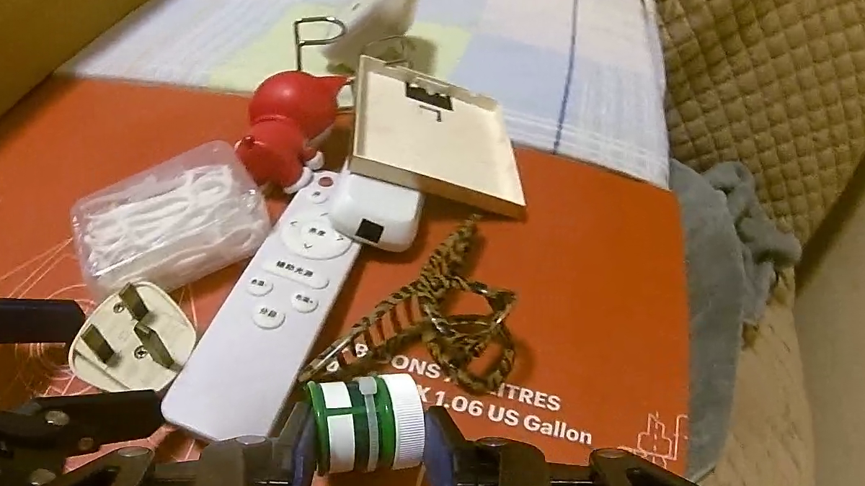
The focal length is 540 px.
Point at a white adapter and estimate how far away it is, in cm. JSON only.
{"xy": [376, 217], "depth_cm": 22.6}
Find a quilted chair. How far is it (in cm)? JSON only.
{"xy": [769, 8], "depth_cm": 43.3}
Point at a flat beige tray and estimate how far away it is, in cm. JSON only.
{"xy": [434, 137], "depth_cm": 26.6}
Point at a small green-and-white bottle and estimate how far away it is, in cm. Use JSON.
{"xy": [365, 425], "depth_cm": 13.7}
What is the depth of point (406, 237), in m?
0.231
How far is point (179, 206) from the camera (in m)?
0.230
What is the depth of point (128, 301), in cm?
19.2
